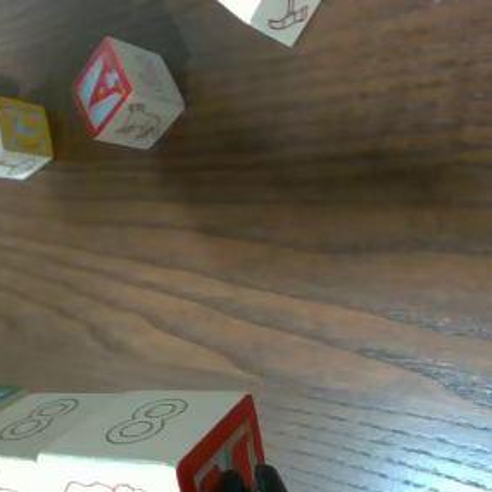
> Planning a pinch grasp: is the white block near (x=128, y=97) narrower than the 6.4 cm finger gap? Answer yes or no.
yes
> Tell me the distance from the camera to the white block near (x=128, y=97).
Around 21.6 cm.
